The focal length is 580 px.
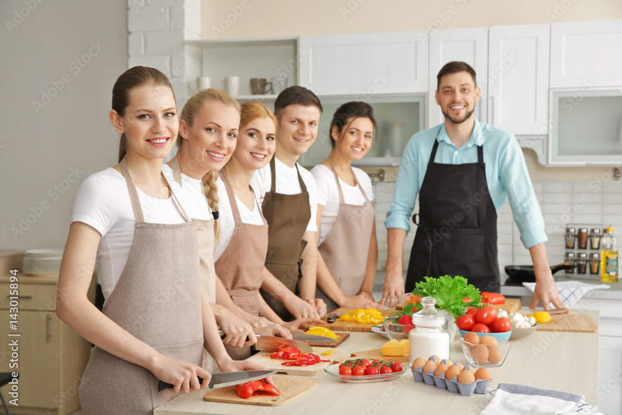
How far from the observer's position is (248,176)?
2.18m

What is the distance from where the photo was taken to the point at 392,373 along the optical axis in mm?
1406

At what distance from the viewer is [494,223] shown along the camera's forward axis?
2.68m

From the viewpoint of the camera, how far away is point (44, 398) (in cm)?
360

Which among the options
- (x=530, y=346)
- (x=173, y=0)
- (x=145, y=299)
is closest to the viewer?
(x=145, y=299)

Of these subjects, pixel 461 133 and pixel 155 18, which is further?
pixel 155 18

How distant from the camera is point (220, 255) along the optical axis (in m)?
2.01

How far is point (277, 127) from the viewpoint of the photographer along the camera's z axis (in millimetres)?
2502

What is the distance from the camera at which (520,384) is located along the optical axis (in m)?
1.42

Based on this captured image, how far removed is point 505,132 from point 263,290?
129 centimetres

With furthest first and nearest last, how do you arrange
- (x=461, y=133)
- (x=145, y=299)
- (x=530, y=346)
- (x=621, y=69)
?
1. (x=621, y=69)
2. (x=461, y=133)
3. (x=530, y=346)
4. (x=145, y=299)

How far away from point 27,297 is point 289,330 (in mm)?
2388

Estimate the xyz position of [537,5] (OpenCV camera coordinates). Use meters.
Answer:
(1.42, -1.26, 3.62)

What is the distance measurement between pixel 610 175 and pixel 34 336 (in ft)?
12.2

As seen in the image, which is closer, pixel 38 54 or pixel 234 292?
pixel 234 292

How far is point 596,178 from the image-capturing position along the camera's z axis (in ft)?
12.0

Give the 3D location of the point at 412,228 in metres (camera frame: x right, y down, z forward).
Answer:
(0.68, 0.14, 3.90)

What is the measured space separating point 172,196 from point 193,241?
130 mm

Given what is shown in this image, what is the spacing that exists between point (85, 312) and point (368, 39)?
8.92 feet

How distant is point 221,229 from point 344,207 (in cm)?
90

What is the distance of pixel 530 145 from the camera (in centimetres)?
340

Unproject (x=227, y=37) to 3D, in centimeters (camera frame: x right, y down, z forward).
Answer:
(-59, -121, 411)

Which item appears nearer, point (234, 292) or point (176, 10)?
point (234, 292)
